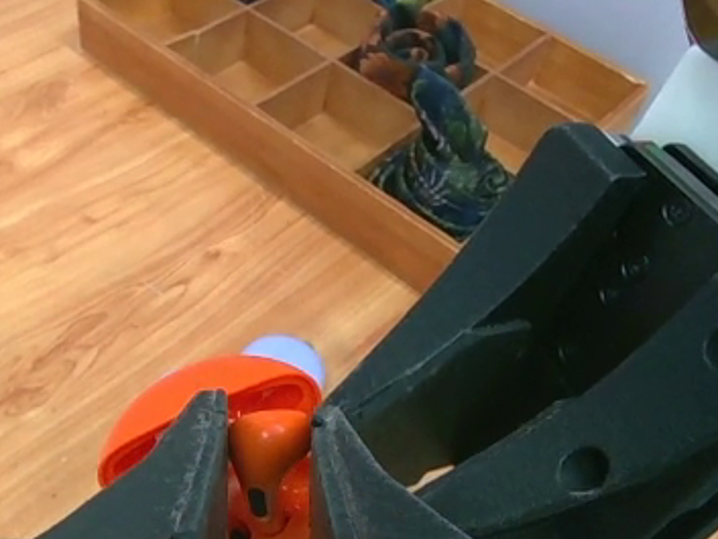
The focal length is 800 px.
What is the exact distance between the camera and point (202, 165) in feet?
1.802

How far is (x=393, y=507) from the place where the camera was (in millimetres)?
93

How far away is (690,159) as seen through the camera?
0.169 metres

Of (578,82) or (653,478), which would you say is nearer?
(653,478)

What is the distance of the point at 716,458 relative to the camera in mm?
147

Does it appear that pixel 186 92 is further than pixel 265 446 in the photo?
Yes

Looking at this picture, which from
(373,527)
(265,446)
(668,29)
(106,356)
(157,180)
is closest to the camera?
(373,527)

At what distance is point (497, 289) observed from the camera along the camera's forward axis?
0.170m

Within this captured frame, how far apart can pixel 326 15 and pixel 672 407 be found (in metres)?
0.573

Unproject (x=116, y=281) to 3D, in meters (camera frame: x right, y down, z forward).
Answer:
(-0.146, 0.007, 0.468)

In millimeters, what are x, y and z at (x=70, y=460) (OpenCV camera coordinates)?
(-147, 97, 386)

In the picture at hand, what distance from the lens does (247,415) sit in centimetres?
14.2

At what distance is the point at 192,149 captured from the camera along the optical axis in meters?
0.559

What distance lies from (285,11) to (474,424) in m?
0.504

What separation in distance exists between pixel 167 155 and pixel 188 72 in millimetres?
58

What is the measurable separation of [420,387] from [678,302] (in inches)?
2.11

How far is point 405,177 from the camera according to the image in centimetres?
50.3

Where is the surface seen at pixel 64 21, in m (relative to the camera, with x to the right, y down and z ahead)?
(-0.239, -0.201, 0.631)

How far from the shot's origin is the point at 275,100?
1.790 ft

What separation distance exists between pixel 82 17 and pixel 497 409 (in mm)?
503

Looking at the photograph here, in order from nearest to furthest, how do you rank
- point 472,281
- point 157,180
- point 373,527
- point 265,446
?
point 373,527 → point 265,446 → point 472,281 → point 157,180

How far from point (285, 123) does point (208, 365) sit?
43.2 centimetres

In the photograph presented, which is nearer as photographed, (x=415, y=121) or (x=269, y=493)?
(x=269, y=493)
